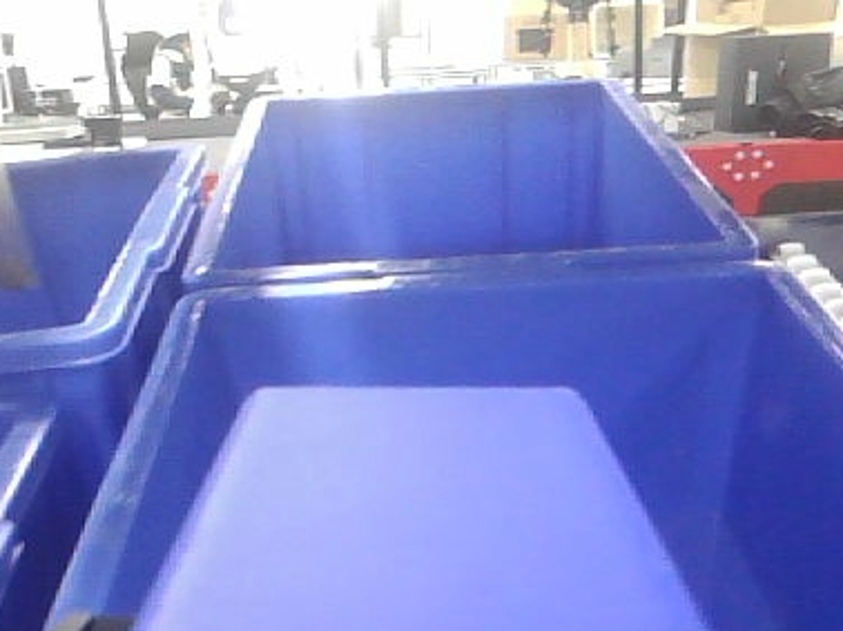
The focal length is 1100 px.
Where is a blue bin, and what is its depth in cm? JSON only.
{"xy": [485, 177], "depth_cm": 102.6}
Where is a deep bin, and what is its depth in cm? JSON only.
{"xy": [826, 527], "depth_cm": 53.2}
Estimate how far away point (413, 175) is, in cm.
102.2
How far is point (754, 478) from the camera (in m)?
0.625
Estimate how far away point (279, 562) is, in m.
0.088
